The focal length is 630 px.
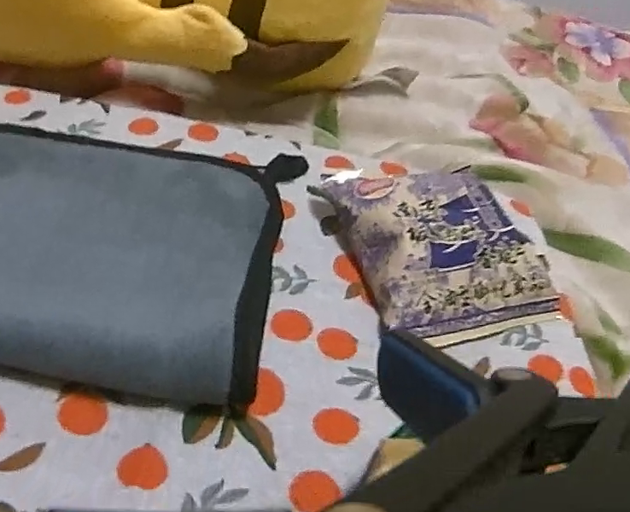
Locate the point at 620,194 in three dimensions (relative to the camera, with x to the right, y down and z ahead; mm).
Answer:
(277, -46, 519)

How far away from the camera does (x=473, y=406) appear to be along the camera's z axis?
9.8 centimetres

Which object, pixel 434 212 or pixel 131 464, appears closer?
pixel 131 464

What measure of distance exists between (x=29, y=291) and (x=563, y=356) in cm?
27.9

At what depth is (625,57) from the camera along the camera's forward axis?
2.511 feet

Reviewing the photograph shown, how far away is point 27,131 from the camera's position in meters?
0.373

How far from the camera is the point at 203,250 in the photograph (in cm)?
31.7

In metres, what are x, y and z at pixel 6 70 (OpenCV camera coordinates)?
(-0.259, -0.157, 0.476)

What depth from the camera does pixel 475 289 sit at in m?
0.335

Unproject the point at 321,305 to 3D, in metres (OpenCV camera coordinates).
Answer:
(0.004, 0.025, 0.328)

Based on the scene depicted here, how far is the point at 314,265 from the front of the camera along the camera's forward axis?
0.350 m

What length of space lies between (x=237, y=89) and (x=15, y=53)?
0.632ft

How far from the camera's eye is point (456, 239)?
0.342m

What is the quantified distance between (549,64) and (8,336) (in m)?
0.695

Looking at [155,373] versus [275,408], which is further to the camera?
[275,408]

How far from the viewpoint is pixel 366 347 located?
12.26 inches

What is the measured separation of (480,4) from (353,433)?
2.289 feet

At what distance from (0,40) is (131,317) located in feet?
1.009

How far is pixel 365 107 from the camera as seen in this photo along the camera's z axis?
54.3cm

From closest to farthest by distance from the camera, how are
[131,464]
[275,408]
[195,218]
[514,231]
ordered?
[131,464], [275,408], [195,218], [514,231]

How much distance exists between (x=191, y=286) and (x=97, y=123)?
18.8cm

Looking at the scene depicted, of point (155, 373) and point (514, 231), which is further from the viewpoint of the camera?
point (514, 231)

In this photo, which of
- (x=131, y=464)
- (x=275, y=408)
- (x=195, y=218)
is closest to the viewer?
(x=131, y=464)
